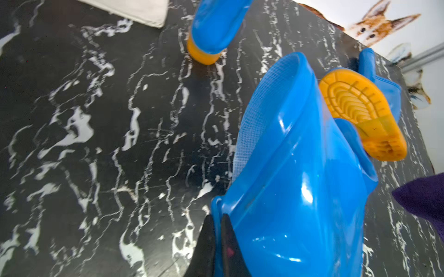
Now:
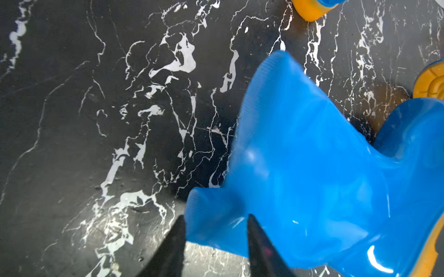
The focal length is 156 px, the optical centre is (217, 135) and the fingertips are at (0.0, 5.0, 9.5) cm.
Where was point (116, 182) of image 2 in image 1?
out of view
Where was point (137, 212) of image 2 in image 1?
out of view
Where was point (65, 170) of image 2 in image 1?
out of view
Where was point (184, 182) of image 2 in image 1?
[90, 253]
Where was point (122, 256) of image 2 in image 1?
out of view
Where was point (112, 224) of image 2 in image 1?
out of view
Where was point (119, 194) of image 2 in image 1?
out of view
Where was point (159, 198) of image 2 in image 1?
out of view
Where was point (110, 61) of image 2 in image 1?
out of view
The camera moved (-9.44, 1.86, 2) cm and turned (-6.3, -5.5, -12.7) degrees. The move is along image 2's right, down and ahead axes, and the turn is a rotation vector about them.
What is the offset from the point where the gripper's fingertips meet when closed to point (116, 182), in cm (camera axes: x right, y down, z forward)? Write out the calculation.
Match in image 1: out of view, so can't triangulate
Depth ≈ 13.4 cm
Right of the camera ≈ -8.7 cm
Down from the camera ≈ 3.8 cm
From the fingertips = (right, down, depth) - fingertips = (-8.7, 3.8, 13.4) - (0.0, 5.0, 9.5) = (-8.7, -1.2, 3.9) cm
Between the fingers? no
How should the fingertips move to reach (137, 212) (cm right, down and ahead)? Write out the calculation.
Match in image 1: out of view, so can't triangulate
Depth ≈ 13.8 cm
Right of the camera ≈ -7.1 cm
Down from the camera ≈ 6.4 cm
From the fingertips = (right, down, depth) - fingertips = (-7.1, 6.4, 13.8) - (0.0, 5.0, 9.5) = (-7.1, 1.4, 4.3) cm
Between the fingers? no
